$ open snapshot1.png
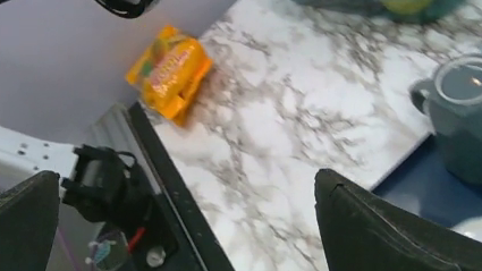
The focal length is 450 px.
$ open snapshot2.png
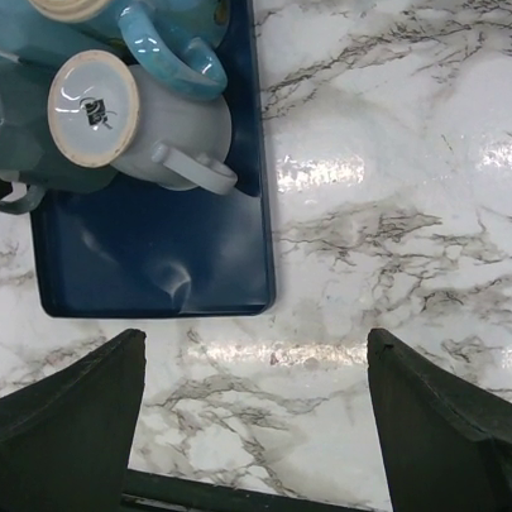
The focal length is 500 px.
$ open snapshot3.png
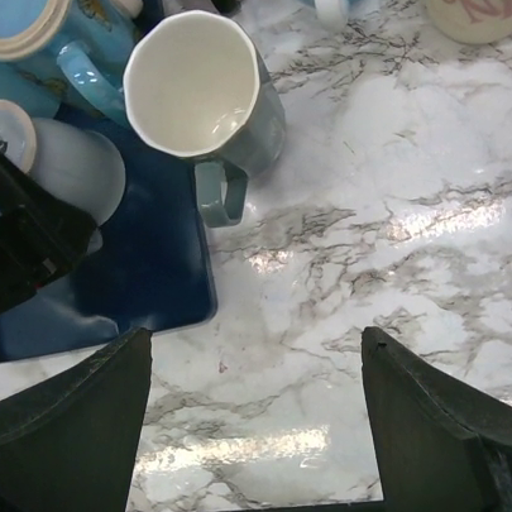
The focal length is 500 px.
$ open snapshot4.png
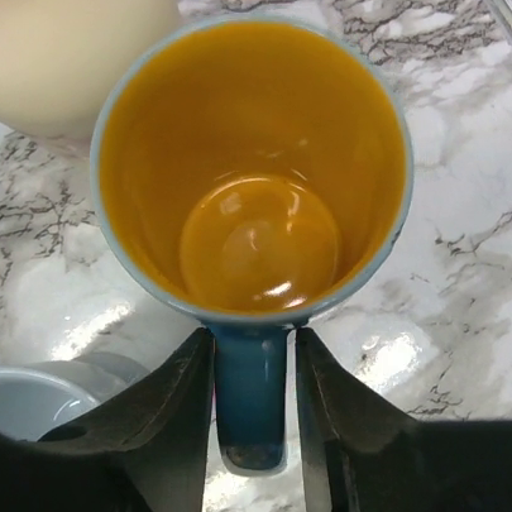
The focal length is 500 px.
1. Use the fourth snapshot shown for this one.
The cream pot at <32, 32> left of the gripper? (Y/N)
Y
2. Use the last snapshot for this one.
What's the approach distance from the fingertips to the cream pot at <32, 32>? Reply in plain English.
Approx. 4.5 centimeters.
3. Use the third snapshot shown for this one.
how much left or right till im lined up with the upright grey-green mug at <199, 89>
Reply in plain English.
Roughly 3.9 centimeters left for the upright grey-green mug at <199, 89>.
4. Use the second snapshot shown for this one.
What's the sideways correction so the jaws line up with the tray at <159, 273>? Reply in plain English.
About 8.4 centimeters left, I think.
